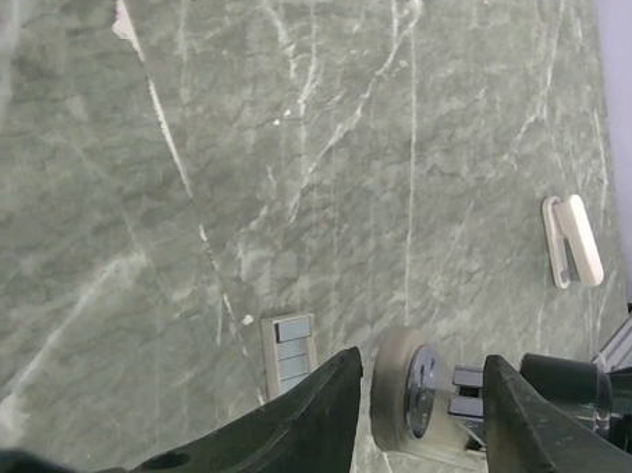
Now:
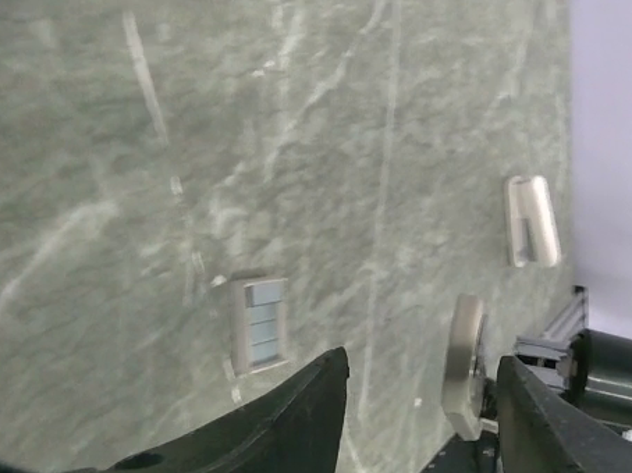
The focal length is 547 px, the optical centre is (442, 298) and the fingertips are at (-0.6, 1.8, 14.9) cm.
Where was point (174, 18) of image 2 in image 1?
[194, 81]
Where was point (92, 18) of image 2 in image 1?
[117, 91]
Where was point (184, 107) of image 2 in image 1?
[207, 161]
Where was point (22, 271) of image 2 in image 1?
[64, 322]
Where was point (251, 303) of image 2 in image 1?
[279, 340]
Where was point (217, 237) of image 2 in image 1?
[245, 278]
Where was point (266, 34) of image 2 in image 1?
[283, 85]
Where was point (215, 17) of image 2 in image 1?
[232, 76]
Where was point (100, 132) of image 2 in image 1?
[130, 191]
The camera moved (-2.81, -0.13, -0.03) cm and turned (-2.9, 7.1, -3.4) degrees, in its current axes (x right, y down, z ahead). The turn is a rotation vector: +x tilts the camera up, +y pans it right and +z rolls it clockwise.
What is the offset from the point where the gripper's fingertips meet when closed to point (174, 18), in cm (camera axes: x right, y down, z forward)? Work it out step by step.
Match in image 1: (194, 81)
Lens distortion: small
With the camera's turn undone = (194, 81) rotated by (2.9, -7.1, 3.4) degrees = (116, 14)
Shift in x = 116 - 174 = -58 px
Pixels from centre = 116 - 442 = -326 px
Depth = (focal length × move right - pixels from centre × move ahead) / shift = (547 × (-2.81) - (-326) × (-0.03)) / (-58) = (-1537.07 - 9.78) / (-58) = -1546.85 / (-58) = 26.7 cm
Right of the camera ≈ -13.2 cm
Down from the camera ≈ -13.9 cm
From the fingertips = (right, down, depth) - fingertips = (-13.2, -13.9, 26.7) - (-0.6, 1.8, 14.9) = (-12.6, -15.7, 11.8) cm
Between the fingers? no
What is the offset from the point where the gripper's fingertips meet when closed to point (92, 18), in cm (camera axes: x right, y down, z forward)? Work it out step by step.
Match in image 1: (117, 91)
Lens distortion: small
With the camera's turn undone = (117, 91) rotated by (2.9, -7.1, 3.4) degrees = (24, 15)
Shift in x = 24 - 92 = -68 px
Pixels from centre = 24 - 442 = -418 px
Depth = (focal length × move right - pixels from centre × move ahead) / shift = (547 × (-2.81) - (-418) × (-0.03)) / (-68) = (-1537.07 - 12.54) / (-68) = -1549.61 / (-68) = 22.8 cm
Right of the camera ≈ -14.8 cm
Down from the camera ≈ -11.8 cm
From the fingertips = (right, down, depth) - fingertips = (-14.8, -11.8, 22.8) - (-0.6, 1.8, 14.9) = (-14.2, -13.6, 7.9) cm
Between the fingers? no
